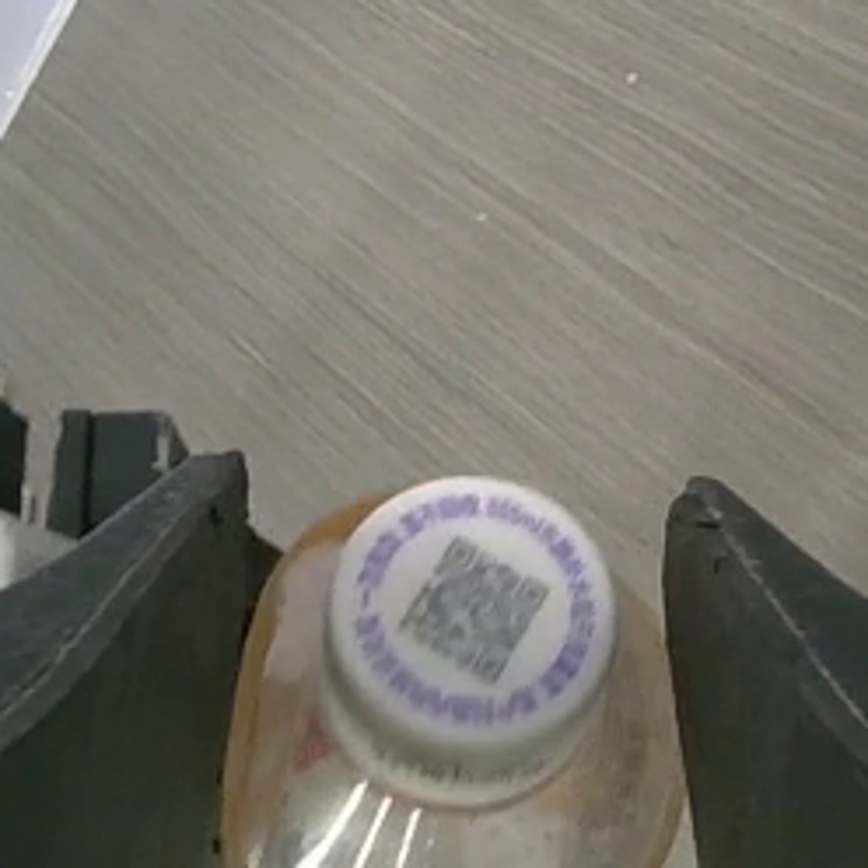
With y measured upward from the image's bottom edge, which of the white cap at (474, 600) or the bottle at (456, 792) comes first when sorting by y descending?
The white cap

If the items were listed from top to bottom as they appear in the image, would the white cap at (474, 600) come after the bottle at (456, 792)?
No

